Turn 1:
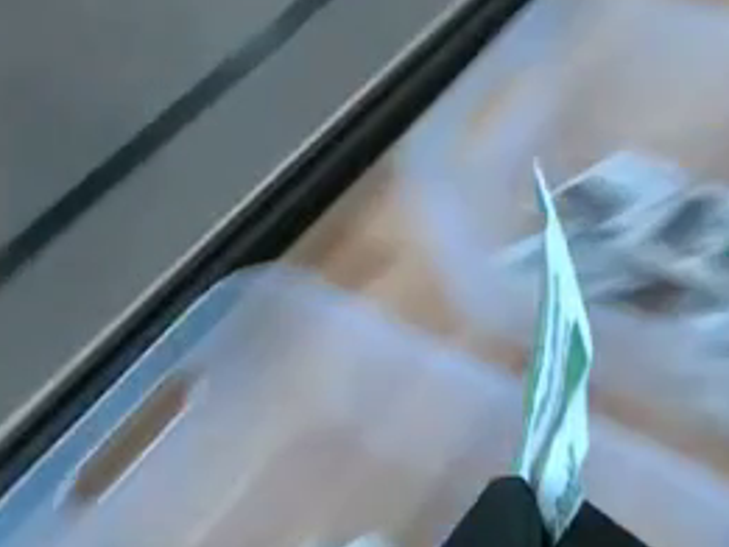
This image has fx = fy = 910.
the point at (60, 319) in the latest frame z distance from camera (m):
1.70
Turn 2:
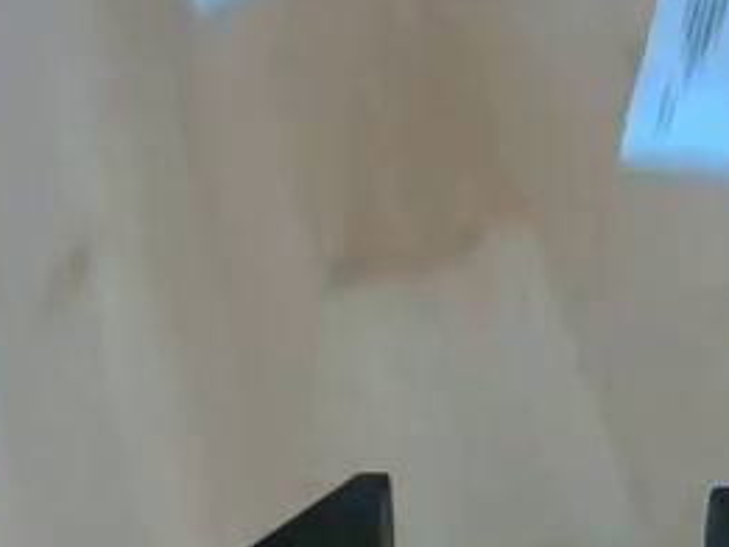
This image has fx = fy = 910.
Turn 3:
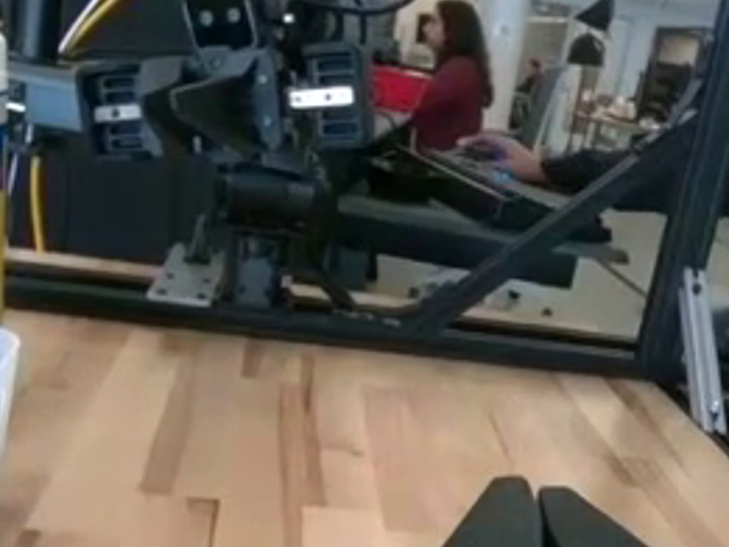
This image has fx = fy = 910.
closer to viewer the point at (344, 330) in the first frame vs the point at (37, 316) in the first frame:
point at (344, 330) in the first frame
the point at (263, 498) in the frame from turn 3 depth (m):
0.39
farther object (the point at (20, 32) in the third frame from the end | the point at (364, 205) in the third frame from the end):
point at (20, 32) in the third frame from the end
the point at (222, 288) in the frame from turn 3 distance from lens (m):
0.60
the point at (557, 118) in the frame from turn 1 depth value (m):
0.45
